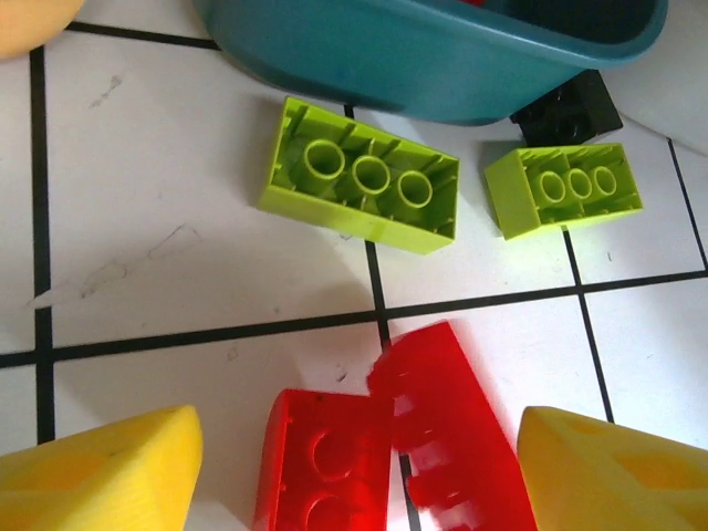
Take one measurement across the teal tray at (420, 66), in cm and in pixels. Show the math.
Physical size ≈ 12.4 cm
Edge pixels: (235, 63), (626, 63)
Size in pixels = 626 − 235 = 391 px
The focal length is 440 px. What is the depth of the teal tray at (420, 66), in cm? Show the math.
Distance from the camera = focal length × physical size / size in pixels = 440 × 12.4 / 391 = 14.0 cm
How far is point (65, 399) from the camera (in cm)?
11.3
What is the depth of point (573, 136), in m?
0.176
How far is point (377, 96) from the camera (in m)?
0.152
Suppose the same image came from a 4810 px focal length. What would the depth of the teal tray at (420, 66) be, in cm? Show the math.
Distance from the camera = focal length × physical size / size in pixels = 4810 × 12.4 / 391 = 152.5 cm
